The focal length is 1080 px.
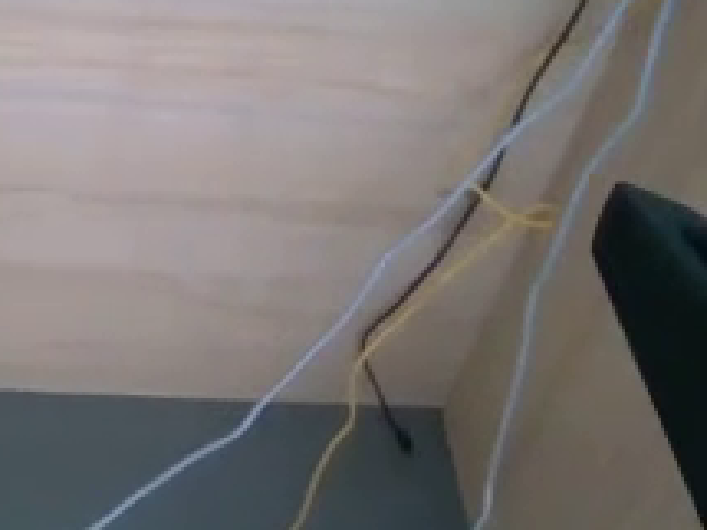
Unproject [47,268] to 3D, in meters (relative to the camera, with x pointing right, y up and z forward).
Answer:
(-0.310, -0.007, 1.114)

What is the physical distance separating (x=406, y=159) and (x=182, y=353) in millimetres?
339

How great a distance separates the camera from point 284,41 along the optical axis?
97.1 cm

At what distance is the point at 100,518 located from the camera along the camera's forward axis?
1159 millimetres

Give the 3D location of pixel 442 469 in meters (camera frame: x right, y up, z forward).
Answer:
(0.090, -0.229, 1.298)

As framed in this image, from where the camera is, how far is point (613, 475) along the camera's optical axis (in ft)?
3.291

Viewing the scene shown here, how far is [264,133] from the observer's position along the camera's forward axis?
3.402 ft

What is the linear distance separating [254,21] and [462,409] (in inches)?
21.31

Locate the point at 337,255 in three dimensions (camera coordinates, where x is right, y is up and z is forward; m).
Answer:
(-0.021, 0.006, 1.164)

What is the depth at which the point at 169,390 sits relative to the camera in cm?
127.9

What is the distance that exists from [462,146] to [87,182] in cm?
34.9

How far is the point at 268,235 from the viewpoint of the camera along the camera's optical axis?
1130 mm

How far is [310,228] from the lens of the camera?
1.131 meters

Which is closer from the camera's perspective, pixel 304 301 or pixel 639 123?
pixel 639 123

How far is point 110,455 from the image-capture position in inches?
47.55

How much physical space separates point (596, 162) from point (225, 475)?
0.500m

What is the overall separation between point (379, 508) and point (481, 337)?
213mm

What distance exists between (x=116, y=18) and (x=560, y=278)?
1.550ft

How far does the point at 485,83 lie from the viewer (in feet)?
3.411
